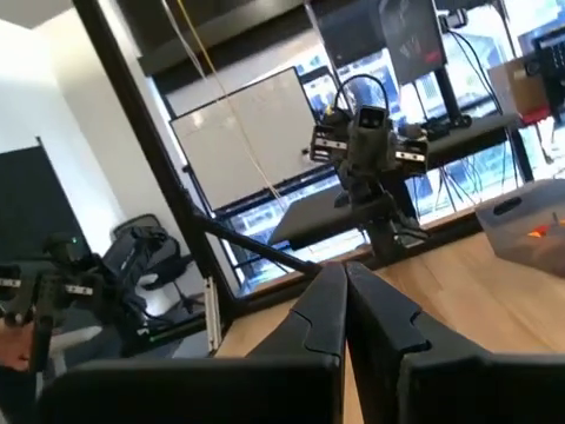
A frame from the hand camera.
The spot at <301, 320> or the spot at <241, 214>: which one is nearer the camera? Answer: the spot at <301, 320>
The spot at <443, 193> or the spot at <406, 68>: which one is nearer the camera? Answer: the spot at <406, 68>
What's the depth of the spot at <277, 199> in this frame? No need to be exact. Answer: about 11 feet
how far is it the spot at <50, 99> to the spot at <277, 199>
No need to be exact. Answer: about 7 feet
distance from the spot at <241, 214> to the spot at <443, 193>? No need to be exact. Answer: about 6 feet
